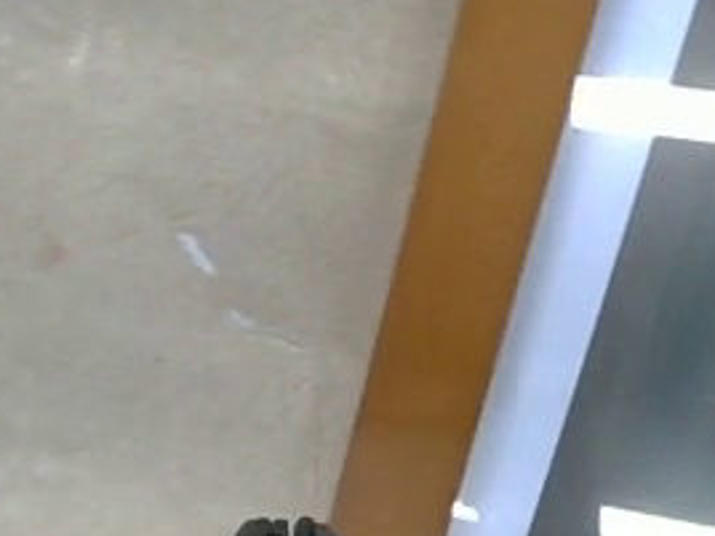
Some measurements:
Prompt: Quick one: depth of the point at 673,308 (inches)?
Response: 7.7 in

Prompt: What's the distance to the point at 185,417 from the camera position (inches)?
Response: 8.3 in

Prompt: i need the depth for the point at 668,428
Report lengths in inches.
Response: 7.9 in

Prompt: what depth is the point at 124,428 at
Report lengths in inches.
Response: 8.4 in

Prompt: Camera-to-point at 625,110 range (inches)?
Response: 7.6 in

